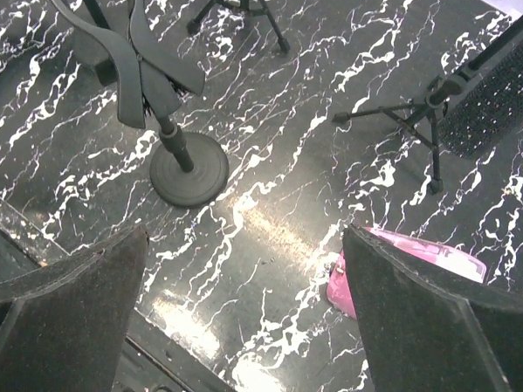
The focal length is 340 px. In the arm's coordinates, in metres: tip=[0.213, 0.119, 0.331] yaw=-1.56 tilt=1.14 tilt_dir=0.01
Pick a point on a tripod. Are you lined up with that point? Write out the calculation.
Tripod: pixel (428, 106)
Spot straight below the gripper: (244, 265)
Gap right in the picture ≈ 0.225 m
Gap up in the picture ≈ 0.188 m
Picture right, in the arm's axes = (cos(yaw), sin(yaw)) = (cos(-1.56), sin(-1.56)) = (0.011, -1.000)
Picture up, in the arm's axes = (-sin(yaw), cos(yaw)) = (1.000, 0.011)
Move = gap right · picture right + gap up · picture up = 0.225 · (0.011, -1.000) + 0.188 · (1.000, 0.011) = (0.190, -0.223) m
Goal = tip + move = (0.213, 0.119) + (0.190, -0.223) = (0.403, -0.104) m
Length of the move = √(0.190² + (-0.223)²) = 0.293 m
Lined up (within 0.02 m)? 0.293 ≥ 0.02, so no
